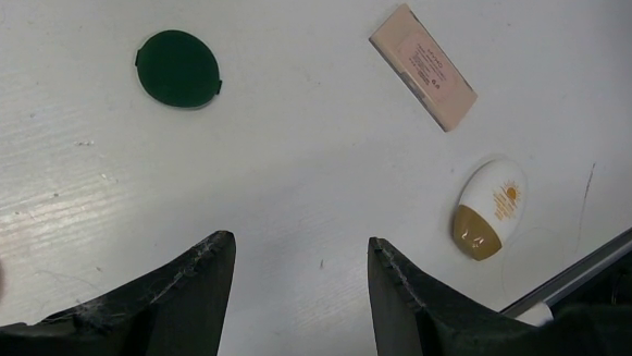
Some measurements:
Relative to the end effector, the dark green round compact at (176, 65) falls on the left.
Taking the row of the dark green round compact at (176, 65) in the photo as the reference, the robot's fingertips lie below it.
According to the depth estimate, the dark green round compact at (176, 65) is 28cm from the camera.
